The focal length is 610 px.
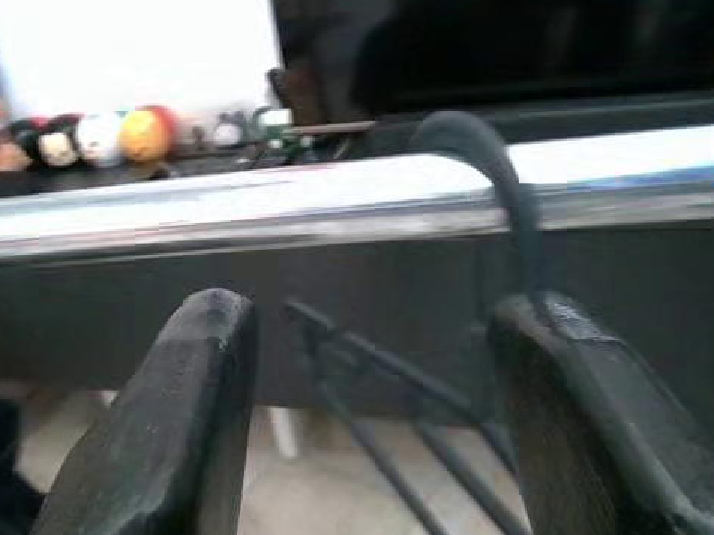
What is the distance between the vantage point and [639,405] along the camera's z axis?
0.066m

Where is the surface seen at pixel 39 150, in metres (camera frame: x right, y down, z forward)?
(-0.632, -0.233, 1.191)

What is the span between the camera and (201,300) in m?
0.091

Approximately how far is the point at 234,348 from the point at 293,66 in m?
0.939

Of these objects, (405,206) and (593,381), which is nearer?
(593,381)

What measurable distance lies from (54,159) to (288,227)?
118.5cm

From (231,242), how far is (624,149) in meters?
0.105

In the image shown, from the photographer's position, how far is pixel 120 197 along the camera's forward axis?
181 millimetres

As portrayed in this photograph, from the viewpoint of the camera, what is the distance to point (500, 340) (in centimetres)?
9.6

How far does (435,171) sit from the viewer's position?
156 mm

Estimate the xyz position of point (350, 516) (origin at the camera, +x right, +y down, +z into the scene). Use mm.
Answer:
(-12, 415, 1009)

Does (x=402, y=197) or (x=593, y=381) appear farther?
(x=402, y=197)

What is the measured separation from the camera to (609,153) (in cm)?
15.1

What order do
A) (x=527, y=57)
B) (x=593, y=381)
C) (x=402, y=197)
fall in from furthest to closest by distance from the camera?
(x=527, y=57) → (x=402, y=197) → (x=593, y=381)

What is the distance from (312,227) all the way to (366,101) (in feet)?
2.728

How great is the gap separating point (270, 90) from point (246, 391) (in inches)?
42.57

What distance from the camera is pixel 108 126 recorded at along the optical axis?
1.141m

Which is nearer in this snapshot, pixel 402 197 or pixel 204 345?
pixel 204 345

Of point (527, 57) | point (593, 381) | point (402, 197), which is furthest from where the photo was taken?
point (527, 57)

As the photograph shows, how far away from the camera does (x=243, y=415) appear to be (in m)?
0.087

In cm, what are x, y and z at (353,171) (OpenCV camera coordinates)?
(-0.1, -2.5, 16.1)

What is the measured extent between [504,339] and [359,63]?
0.897 metres

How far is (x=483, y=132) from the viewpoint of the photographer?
0.153m
